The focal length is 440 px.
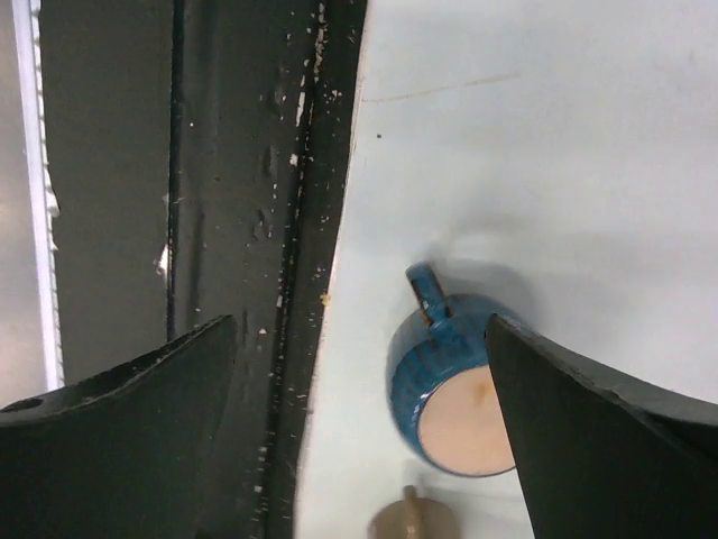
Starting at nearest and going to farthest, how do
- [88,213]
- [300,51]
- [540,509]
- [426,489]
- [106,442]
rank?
[106,442] < [540,509] < [300,51] < [88,213] < [426,489]

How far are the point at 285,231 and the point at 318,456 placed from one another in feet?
0.493

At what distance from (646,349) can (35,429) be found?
29.5 centimetres

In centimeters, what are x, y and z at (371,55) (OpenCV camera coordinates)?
(0.4, -10.1, 20.3)

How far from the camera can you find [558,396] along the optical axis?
3.66 inches

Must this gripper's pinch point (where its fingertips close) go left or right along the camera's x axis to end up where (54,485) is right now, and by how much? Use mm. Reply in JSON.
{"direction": "left", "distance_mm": 44}

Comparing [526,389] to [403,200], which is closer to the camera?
[526,389]

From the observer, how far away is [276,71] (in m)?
0.201

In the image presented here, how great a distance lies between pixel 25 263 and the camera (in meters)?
0.229

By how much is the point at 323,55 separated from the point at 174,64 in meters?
0.068

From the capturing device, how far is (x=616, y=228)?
0.234m

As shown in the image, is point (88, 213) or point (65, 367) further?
point (65, 367)

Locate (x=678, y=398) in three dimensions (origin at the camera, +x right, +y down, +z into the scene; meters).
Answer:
(0.056, 0.022, 0.078)

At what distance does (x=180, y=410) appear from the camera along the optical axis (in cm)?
10.3

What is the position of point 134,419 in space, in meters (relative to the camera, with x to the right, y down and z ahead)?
(-0.044, 0.028, 0.083)

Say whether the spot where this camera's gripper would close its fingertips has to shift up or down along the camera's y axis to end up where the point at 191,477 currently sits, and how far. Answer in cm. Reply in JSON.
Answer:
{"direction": "down", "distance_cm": 3.5}

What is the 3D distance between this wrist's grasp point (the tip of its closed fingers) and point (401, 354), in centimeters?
8.1

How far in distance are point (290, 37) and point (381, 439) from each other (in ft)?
0.761

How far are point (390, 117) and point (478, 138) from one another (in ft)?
0.147

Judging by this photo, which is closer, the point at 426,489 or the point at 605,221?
the point at 605,221

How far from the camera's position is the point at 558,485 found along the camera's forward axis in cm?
9.3

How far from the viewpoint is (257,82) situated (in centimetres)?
20.3

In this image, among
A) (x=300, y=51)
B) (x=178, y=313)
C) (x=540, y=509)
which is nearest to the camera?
(x=540, y=509)

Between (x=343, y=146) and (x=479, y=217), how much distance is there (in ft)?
0.260

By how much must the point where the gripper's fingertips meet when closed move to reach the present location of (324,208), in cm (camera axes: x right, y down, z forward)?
(-1.9, -5.0, 8.1)

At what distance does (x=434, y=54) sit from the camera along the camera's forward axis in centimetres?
20.3

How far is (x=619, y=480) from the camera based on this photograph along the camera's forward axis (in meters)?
0.071
